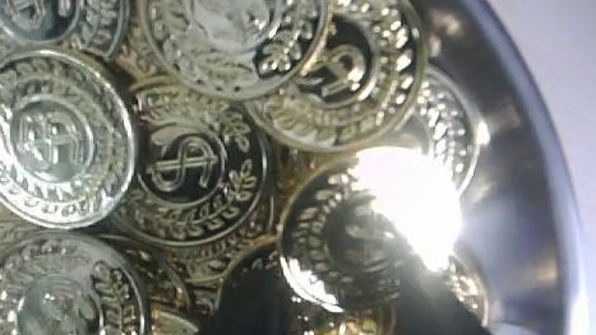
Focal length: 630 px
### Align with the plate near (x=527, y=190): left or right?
right

